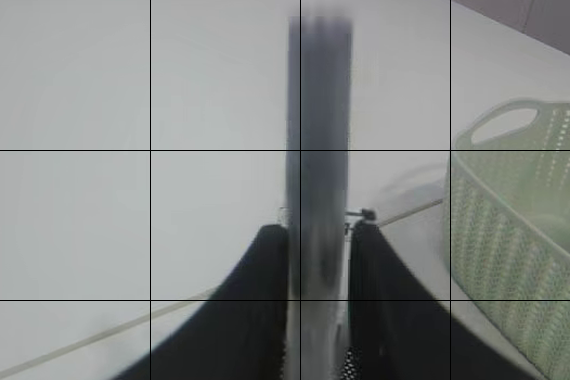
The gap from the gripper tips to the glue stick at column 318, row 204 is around 0.6 inches.
